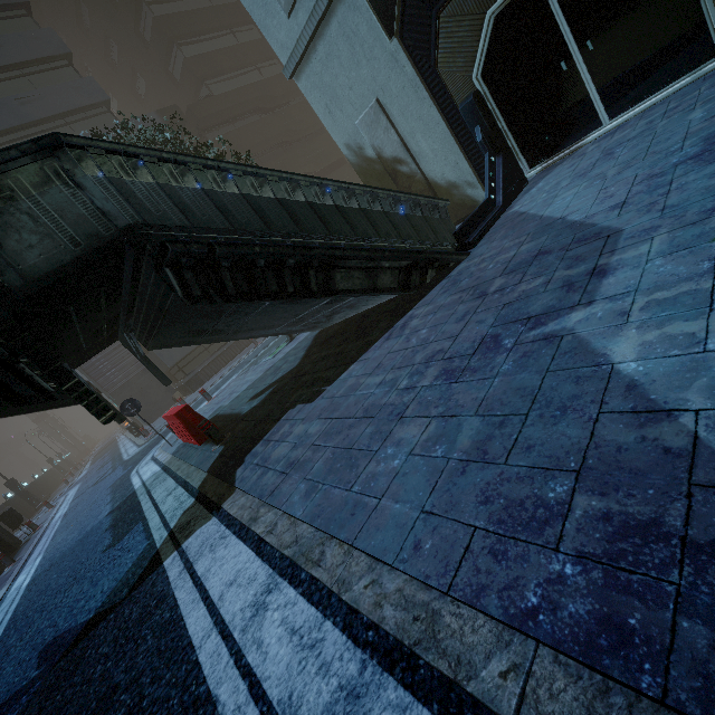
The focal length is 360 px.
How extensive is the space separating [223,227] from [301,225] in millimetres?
1114

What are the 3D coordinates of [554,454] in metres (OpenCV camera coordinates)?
(1.08, 0.53, 1.95)

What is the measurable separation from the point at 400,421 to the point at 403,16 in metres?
9.47

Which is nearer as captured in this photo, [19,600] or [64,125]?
[19,600]

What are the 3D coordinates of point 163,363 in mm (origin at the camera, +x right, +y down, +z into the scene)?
(-11615, 368, 21422)

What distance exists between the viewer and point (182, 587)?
11.5ft

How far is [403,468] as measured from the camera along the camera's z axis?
2697mm

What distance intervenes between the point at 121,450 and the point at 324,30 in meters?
23.8

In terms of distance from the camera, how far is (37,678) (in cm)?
395

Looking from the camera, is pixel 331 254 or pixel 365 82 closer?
pixel 331 254

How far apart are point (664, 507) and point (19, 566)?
631 inches

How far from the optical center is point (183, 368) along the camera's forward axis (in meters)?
21.9

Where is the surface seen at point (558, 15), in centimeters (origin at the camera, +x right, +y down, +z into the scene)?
(371, -633, 661)

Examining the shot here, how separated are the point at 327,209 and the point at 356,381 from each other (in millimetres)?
2733

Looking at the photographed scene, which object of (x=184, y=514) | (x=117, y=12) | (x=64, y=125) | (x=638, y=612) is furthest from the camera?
(x=117, y=12)

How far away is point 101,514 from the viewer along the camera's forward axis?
9.39 metres

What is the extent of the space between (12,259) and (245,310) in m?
2.98

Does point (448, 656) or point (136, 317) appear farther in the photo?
point (136, 317)

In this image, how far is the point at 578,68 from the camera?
22.8 feet

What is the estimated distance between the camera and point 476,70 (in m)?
7.80

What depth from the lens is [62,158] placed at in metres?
3.65

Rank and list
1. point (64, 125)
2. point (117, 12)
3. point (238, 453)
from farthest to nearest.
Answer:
point (117, 12) > point (64, 125) > point (238, 453)

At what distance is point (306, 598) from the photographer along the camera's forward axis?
94.0 inches
